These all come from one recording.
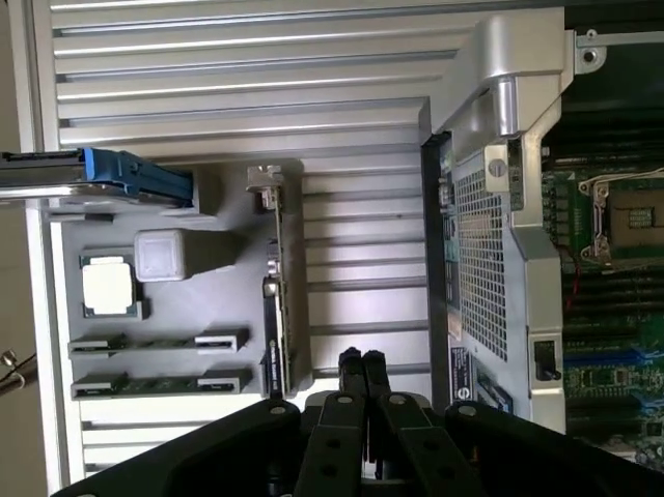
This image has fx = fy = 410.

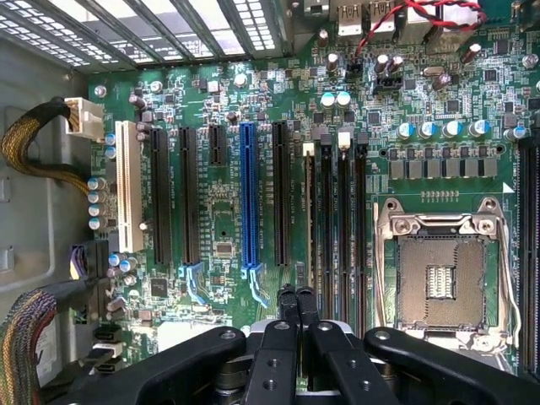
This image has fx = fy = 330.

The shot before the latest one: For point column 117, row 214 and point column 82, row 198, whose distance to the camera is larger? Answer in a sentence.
In terms of distance to the camera, between point column 117, row 214 and point column 82, row 198 the larger belongs to point column 117, row 214.

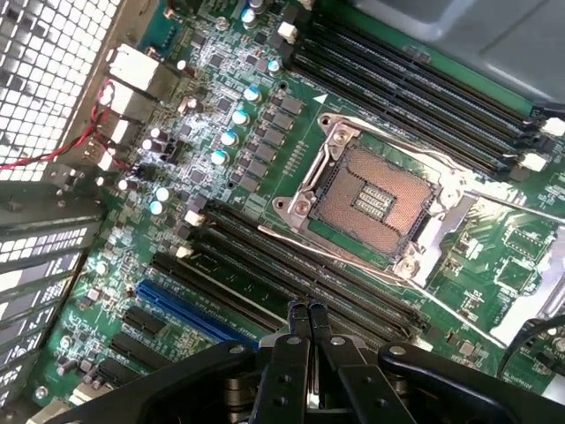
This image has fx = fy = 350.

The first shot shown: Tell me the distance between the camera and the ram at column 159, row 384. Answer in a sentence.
The distance from the camera to the ram at column 159, row 384 comes out to 35.0 centimetres.

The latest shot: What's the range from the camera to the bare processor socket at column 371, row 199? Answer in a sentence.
The photo places the bare processor socket at column 371, row 199 at a depth of 20.3 centimetres.

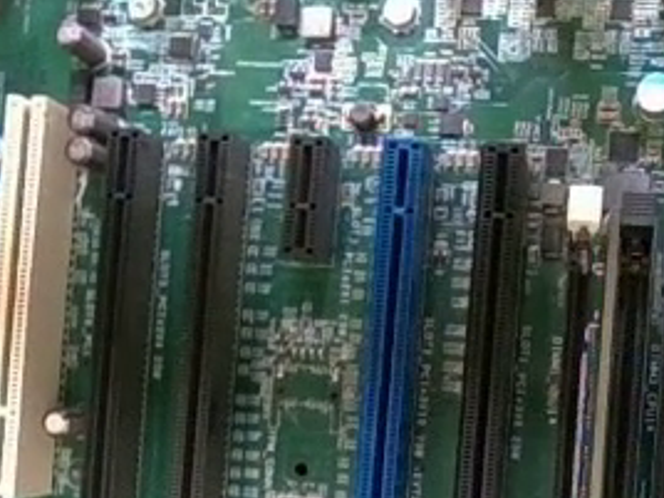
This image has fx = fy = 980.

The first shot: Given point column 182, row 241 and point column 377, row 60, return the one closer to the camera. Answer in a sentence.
Out of point column 182, row 241 and point column 377, row 60, closest to the camera is point column 182, row 241.

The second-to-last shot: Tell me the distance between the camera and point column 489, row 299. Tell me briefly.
Point column 489, row 299 sits 20.1 centimetres from the camera.

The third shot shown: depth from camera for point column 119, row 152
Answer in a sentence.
Point column 119, row 152 appears at a camera distance of 20.8 centimetres.

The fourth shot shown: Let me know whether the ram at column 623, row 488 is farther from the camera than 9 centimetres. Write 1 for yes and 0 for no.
1

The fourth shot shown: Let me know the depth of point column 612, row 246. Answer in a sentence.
Seen from the camera, point column 612, row 246 lies at a depth of 18.3 centimetres.

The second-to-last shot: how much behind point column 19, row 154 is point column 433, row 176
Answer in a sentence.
Taking point column 19, row 154 as the reference, point column 433, row 176 is farther away by 3.7 centimetres.

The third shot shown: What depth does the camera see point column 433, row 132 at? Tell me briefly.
Point column 433, row 132 sits 19.3 centimetres from the camera.

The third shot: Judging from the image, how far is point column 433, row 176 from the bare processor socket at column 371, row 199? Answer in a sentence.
The estimated distance from the bare processor socket at column 371, row 199 to point column 433, row 176 is 3.8 centimetres.

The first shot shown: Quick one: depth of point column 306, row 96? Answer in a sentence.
From the lens, point column 306, row 96 is about 35.5 centimetres away.

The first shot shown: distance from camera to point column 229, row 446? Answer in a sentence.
The z-distance from the camera to point column 229, row 446 is 8.7 centimetres.

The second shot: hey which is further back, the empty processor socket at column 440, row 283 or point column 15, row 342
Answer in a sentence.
Between the empty processor socket at column 440, row 283 and point column 15, row 342, the object deeper in the scene is the empty processor socket at column 440, row 283.

